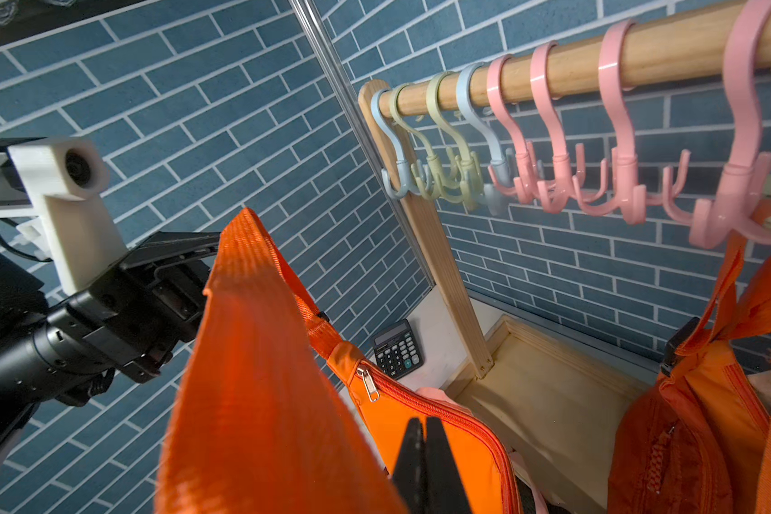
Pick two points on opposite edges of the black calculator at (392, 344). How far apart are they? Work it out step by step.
Real size ~ 13.7 cm
Edge pixels: (385, 327), (406, 373)
Size in pixels = sqrt((406 - 385)**2 + (373 - 327)**2) = 51 px
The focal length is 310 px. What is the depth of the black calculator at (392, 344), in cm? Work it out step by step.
Depth = focal length * real size / size in pixels = 310 * 13.7 / 51 = 83.3 cm
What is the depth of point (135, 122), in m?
0.523
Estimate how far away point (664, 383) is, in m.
0.364
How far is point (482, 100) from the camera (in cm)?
25.2
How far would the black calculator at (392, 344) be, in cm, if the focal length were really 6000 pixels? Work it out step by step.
Depth = focal length * real size / size in pixels = 6000 * 13.7 / 51 = 1611.8 cm
